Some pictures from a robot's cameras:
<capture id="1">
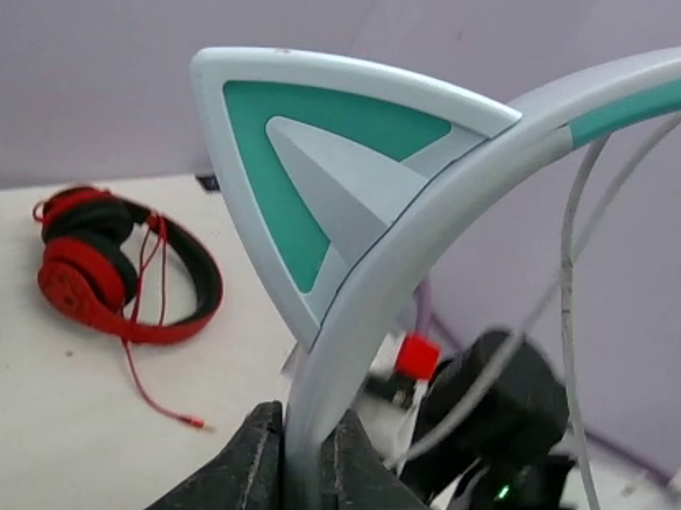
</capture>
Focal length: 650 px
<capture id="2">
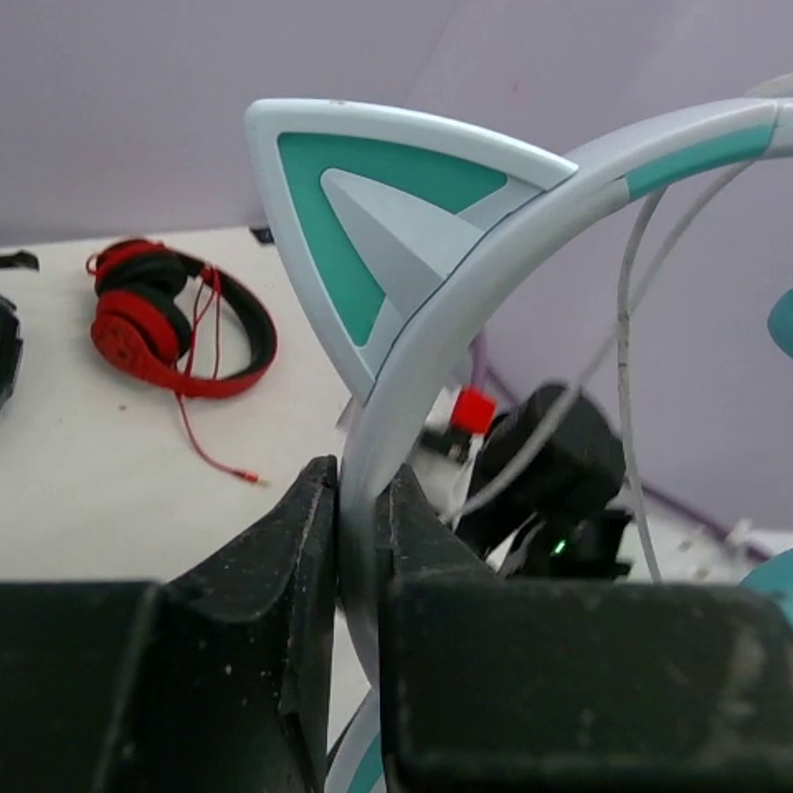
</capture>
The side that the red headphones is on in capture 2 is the left.
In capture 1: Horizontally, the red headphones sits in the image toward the left.
